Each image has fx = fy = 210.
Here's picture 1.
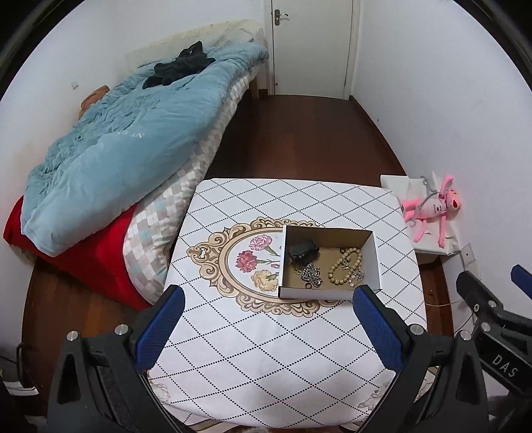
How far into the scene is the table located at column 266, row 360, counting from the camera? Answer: Around 0.298 m.
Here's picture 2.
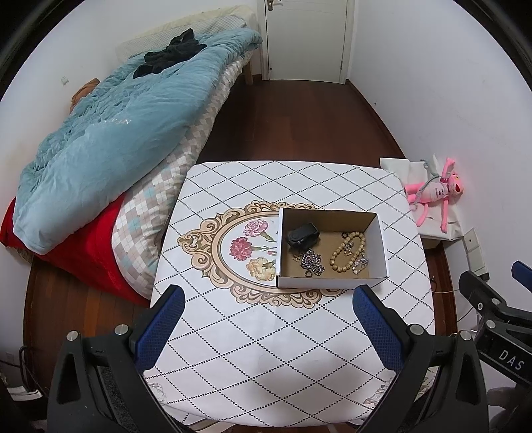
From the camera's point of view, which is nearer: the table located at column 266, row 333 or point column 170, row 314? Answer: Point column 170, row 314 sits closer.
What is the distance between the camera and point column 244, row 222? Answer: Approximately 0.405 m.
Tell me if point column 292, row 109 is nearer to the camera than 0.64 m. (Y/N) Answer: N
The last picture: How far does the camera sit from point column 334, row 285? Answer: That's 0.308 m.
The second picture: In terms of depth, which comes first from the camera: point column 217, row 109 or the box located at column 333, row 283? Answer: It looks like the box located at column 333, row 283 is nearer.
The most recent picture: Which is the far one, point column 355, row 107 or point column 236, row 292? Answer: Point column 355, row 107 sits farther back.
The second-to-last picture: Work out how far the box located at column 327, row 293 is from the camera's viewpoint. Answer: The box located at column 327, row 293 sits about 0.313 m away.
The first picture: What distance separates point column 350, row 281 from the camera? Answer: It's 0.367 m away.
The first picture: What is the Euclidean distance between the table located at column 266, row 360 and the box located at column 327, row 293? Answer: About 0.158 m, straight-line.
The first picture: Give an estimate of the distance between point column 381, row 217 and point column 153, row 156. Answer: About 0.595 m.
